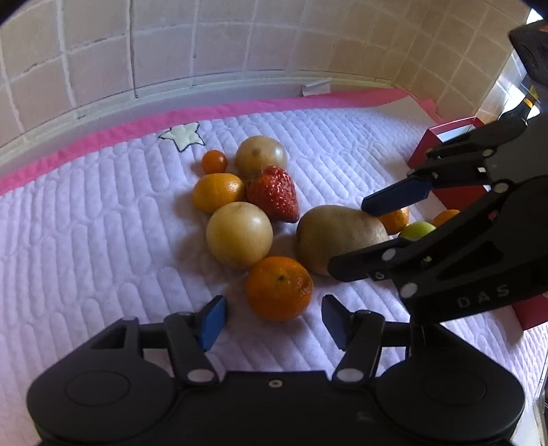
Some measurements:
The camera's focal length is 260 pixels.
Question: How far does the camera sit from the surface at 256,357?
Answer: 14.3 centimeters

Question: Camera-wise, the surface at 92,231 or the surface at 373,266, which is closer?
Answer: the surface at 373,266

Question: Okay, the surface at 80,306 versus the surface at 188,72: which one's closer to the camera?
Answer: the surface at 80,306

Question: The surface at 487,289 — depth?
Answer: 5.9 centimeters

